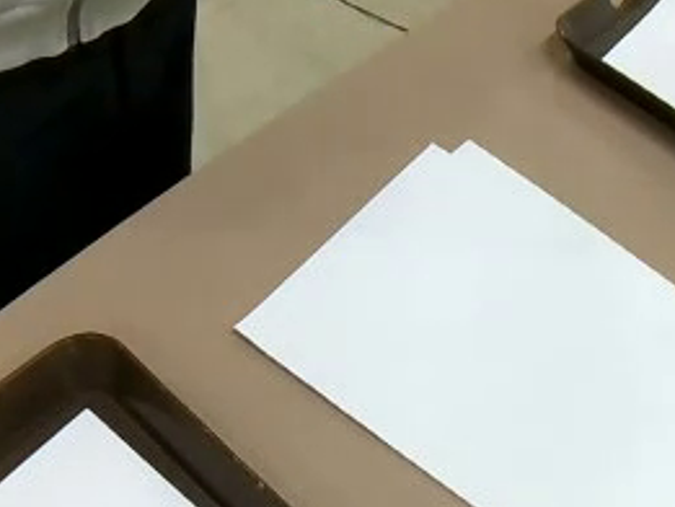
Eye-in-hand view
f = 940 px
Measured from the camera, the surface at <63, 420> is 493 millimeters away.
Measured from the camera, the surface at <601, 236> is 620 millimeters away.
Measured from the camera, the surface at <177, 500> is 471 millimeters away.
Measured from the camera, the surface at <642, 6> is 781 millimeters away.
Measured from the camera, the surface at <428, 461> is 506 millimeters away.
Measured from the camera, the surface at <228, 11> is 2108 millimeters away.
